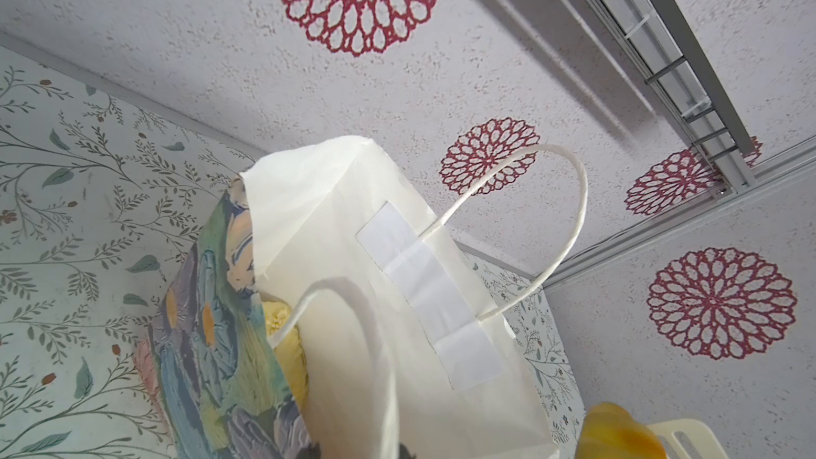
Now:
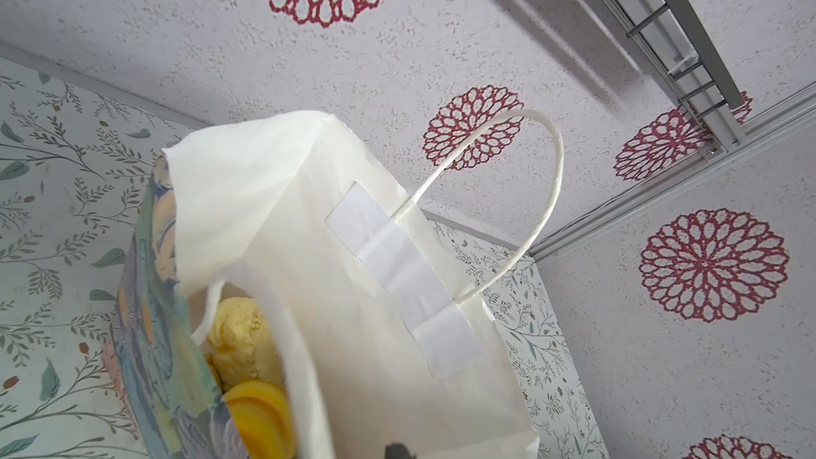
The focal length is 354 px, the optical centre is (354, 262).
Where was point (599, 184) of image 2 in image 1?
[609, 216]
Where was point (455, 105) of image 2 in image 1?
[473, 135]
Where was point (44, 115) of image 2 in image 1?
[89, 125]
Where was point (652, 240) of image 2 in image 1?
[660, 274]
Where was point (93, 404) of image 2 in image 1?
[122, 405]
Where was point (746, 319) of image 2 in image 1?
[754, 359]
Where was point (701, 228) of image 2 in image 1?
[710, 265]
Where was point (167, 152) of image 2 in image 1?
[243, 175]
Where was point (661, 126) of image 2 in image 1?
[673, 165]
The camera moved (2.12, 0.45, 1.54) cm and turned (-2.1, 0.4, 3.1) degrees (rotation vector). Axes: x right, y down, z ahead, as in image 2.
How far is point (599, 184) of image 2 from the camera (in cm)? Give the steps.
In image 1: (609, 216)
Lens distortion: small
With the camera's turn undone = (609, 216) rotated by (2.1, -0.4, -3.1) degrees = (604, 189)
Disparity in x = 604 - 599 = 5 px, too small to triangulate
Estimated depth: about 76.6 cm
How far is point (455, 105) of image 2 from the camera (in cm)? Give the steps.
In image 1: (473, 135)
Lens distortion: small, but non-square pixels can throw off triangulation
Estimated depth: about 56.5 cm
